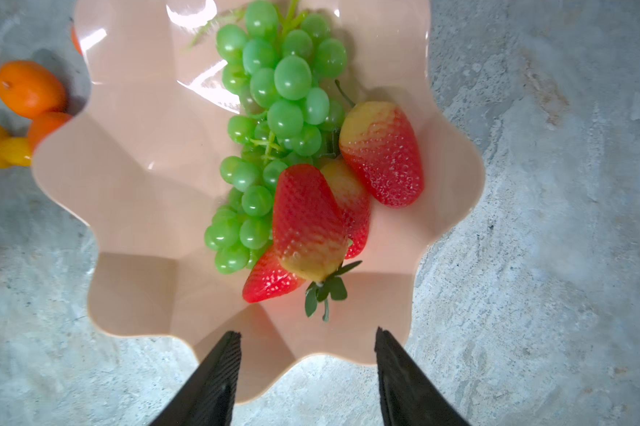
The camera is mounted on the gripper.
Question: Looking at this frame, how far are the fingertips from the fruit bowl at 143,186 (inches)? Round it. Spell it out.
Answer: six inches

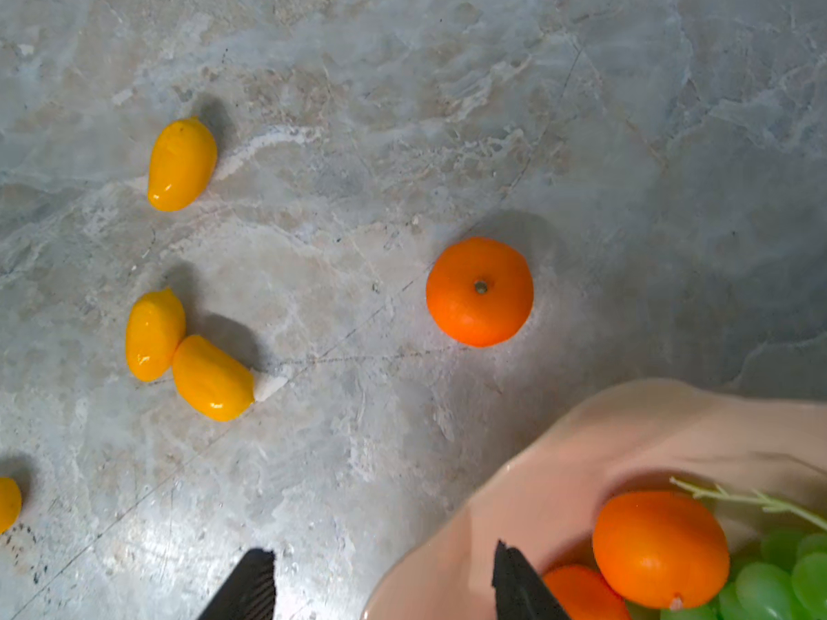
Question: Looking at this frame, how far are the fingertips from the peach-pink fruit bowl at 444,610 (inches)? Round it. Spell it out.
Answer: four inches

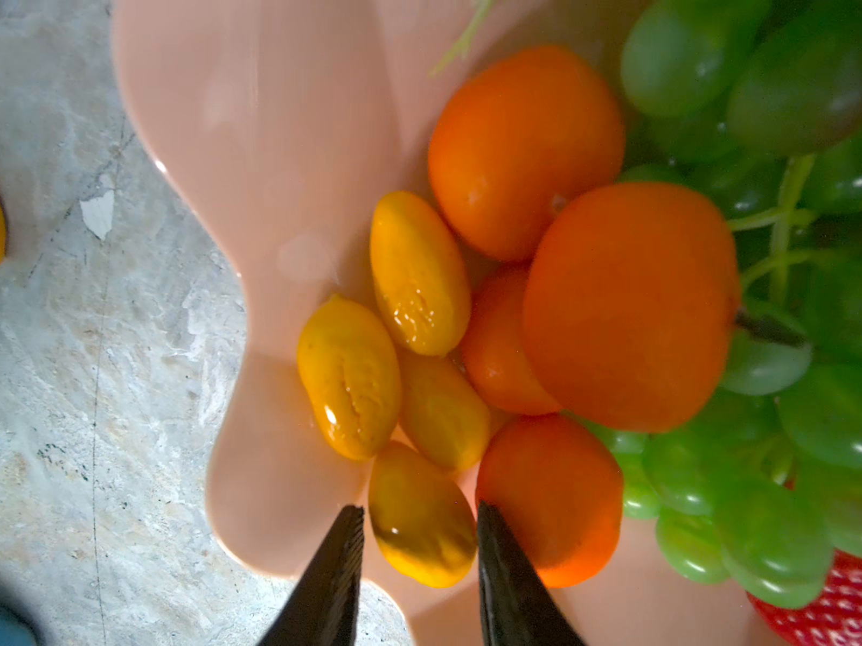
Question: Looking at this frame, how far are the fingertips from the fruit bowl at 265,111 (inches)? Round it. Spell it out.
Answer: four inches

